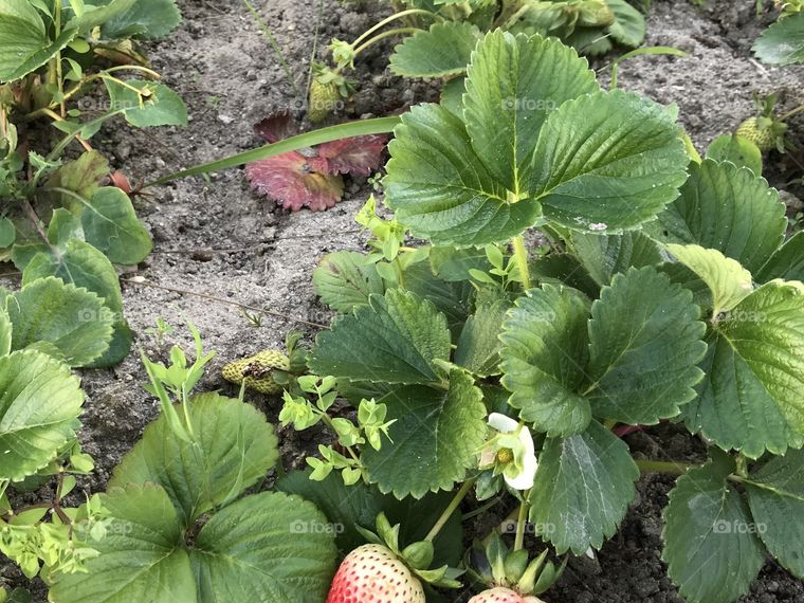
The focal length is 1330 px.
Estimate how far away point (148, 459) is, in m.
0.56
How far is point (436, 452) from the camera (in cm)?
52.2
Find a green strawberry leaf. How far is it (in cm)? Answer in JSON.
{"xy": [531, 151], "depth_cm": 51.8}
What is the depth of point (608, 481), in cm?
50.6
